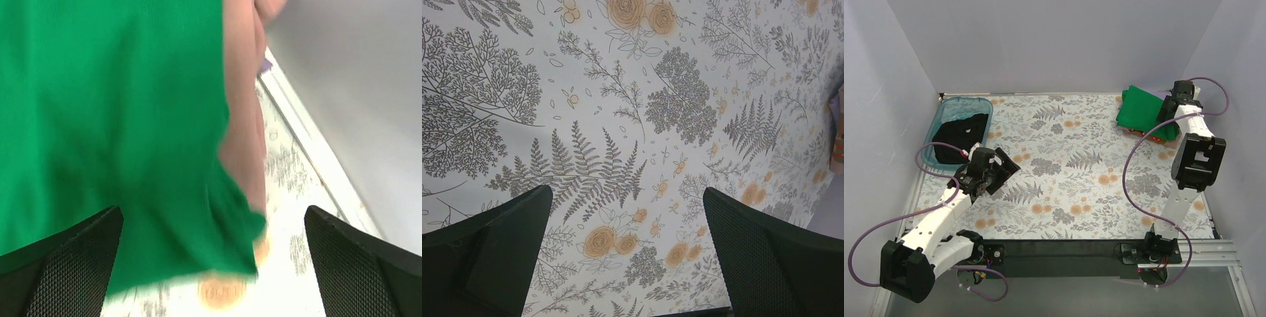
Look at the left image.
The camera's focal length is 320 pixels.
### Which is closer: the spot at pixel (280, 249), the spot at pixel (399, 263)? Use a full sentence.
When the spot at pixel (280, 249) and the spot at pixel (399, 263) are compared by distance to the camera, the closer is the spot at pixel (399, 263).

### How far back from the lens is the spot at pixel (299, 287)? Use a full sentence.
From the viewpoint of this photo, the spot at pixel (299, 287) is 26.5 centimeters away.

### Distance of the spot at pixel (356, 196) from the lens? Use a full sentence.
From where the picture was taken, the spot at pixel (356, 196) is about 26.5 centimeters away.

### Compute the norm of the vector from the spot at pixel (399, 263) to the spot at pixel (280, 249). Use a full sentence.
From the spot at pixel (399, 263) to the spot at pixel (280, 249) it is 18.6 centimeters.

### How far does the camera sit from the spot at pixel (308, 190)? Use a full sentence.
The distance from the camera to the spot at pixel (308, 190) is 25.8 centimeters.

### How much distance separates the camera from the spot at pixel (276, 229)? Use a full sentence.
The range from the camera to the spot at pixel (276, 229) is 25.8 centimeters.

### For this image, determine the depth of the spot at pixel (350, 167). Use a full sentence.
Along the camera's viewing axis, the spot at pixel (350, 167) is 25.0 centimeters out.

